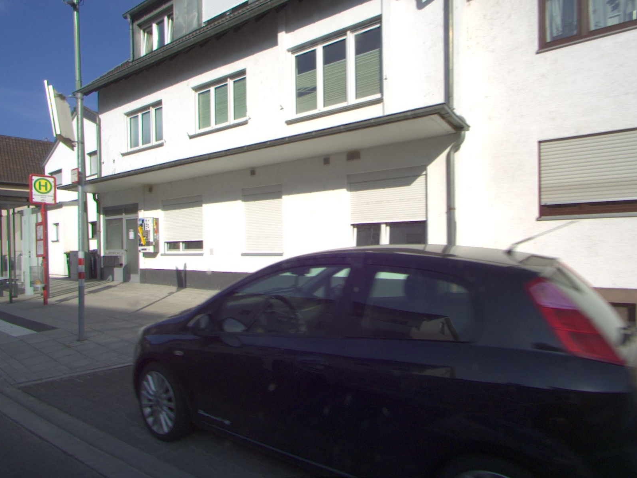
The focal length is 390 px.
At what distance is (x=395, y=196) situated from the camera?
7732 mm

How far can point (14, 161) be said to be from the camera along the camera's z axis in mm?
30217

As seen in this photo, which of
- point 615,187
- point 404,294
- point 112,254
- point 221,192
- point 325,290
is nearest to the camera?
point 404,294

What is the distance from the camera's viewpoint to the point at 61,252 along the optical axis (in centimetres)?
1734

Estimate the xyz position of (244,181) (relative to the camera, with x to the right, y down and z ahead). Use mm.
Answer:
(-1897, -1415, 10100)

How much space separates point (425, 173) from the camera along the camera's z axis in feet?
24.2

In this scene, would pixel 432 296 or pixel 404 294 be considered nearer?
pixel 404 294

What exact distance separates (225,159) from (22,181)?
2788cm

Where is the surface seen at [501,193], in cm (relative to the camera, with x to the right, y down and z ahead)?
(332, -79, 698)

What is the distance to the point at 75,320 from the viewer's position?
7.07m

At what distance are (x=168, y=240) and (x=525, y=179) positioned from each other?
9.83 meters

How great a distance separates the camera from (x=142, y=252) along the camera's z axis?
12.6 metres

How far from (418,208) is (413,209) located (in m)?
0.11

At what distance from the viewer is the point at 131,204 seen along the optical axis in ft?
42.9

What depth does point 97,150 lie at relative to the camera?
1689 cm

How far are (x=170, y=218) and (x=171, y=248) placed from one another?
89 cm

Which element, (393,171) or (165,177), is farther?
(165,177)

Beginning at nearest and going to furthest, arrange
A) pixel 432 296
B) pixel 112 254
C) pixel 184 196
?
pixel 432 296
pixel 184 196
pixel 112 254

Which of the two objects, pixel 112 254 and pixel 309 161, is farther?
pixel 112 254

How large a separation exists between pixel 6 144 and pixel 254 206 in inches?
1245

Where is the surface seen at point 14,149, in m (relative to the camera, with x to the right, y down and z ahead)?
(-23.60, -6.70, 31.22)

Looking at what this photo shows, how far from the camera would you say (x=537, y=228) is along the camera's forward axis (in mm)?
6631

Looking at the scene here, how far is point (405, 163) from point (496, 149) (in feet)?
5.35
